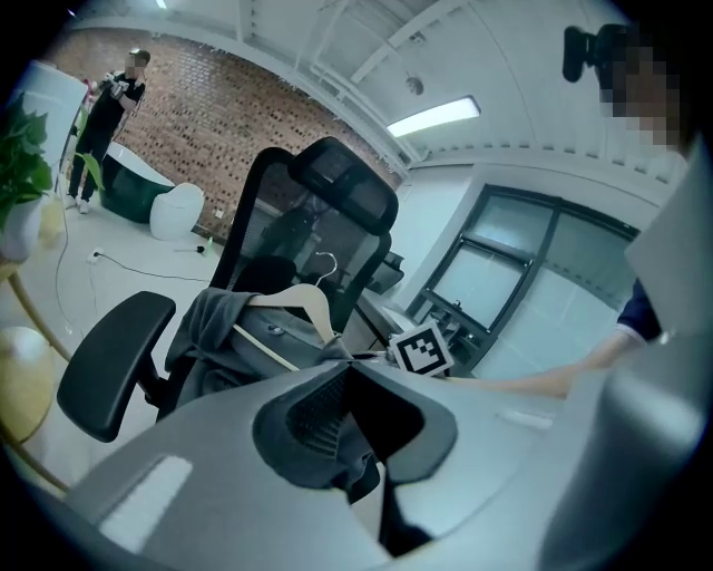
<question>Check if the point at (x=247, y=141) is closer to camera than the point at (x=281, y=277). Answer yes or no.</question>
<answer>no</answer>
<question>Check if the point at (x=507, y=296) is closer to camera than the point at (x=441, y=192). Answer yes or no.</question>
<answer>yes</answer>
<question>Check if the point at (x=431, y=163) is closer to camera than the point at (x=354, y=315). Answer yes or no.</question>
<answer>no</answer>
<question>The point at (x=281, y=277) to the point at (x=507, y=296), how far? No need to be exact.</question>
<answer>Looks like 1.8 metres.</answer>
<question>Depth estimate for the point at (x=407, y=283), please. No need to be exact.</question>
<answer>Roughly 1.9 metres from the viewpoint.</answer>
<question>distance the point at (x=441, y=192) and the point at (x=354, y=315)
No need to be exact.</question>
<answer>Approximately 2.1 metres.</answer>
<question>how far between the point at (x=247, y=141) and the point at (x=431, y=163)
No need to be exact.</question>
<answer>approx 2.6 metres</answer>
